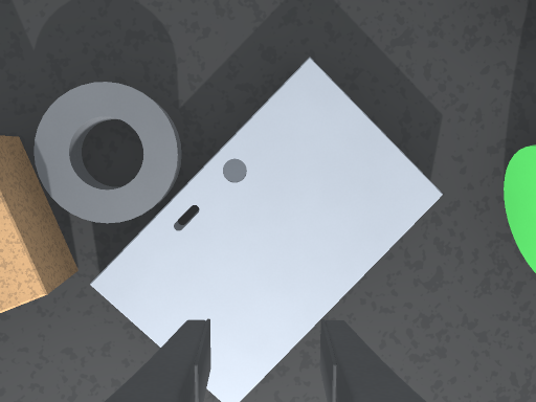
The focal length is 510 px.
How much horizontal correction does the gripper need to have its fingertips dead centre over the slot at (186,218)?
~3 cm
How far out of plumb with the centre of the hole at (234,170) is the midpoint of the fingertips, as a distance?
~4 cm
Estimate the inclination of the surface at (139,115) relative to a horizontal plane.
~0 deg
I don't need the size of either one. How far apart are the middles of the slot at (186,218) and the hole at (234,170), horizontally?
~3 cm
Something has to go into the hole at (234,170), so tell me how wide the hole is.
~1 cm
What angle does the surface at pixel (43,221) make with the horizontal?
~90 deg
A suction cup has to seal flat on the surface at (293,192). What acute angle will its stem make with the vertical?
~0 deg
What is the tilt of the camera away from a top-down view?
~7 deg
